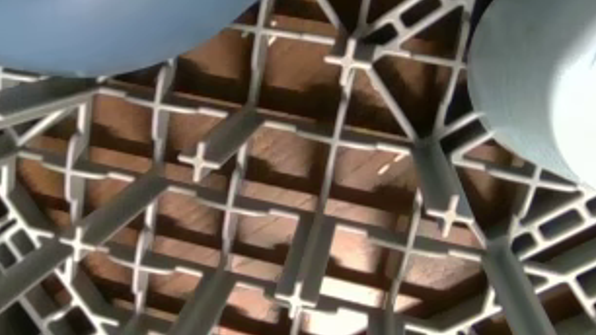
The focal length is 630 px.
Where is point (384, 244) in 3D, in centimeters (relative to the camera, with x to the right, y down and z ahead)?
(3.6, 3.3, 27.8)

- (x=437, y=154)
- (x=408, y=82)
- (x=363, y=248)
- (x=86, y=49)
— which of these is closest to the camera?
(x=86, y=49)

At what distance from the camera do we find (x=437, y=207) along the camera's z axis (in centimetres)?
18.8

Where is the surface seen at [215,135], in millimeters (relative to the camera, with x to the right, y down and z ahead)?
(-27, -11, 207)

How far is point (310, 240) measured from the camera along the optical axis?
0.785 ft

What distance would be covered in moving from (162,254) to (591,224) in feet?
0.603

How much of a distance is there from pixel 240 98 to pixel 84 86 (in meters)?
0.068

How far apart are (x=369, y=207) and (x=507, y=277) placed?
65 millimetres

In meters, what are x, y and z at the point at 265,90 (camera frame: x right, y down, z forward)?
(-0.014, -0.033, 0.272)

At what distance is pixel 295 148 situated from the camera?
282 mm

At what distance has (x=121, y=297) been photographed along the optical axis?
1.010 ft

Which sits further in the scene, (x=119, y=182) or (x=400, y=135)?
(x=119, y=182)

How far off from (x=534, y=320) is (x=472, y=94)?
0.081 metres

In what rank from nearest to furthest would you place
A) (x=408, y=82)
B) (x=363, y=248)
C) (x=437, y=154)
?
(x=437, y=154)
(x=408, y=82)
(x=363, y=248)

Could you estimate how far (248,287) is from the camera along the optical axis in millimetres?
288

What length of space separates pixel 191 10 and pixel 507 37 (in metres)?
0.094

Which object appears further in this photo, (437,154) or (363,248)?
(363,248)

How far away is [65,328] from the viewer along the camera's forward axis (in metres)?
0.307

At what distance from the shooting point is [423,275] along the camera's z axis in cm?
28.7

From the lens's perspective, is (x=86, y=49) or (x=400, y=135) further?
(x=400, y=135)

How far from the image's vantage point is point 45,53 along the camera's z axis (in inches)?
7.60

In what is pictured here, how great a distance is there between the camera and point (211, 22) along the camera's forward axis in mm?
202

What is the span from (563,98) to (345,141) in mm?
108
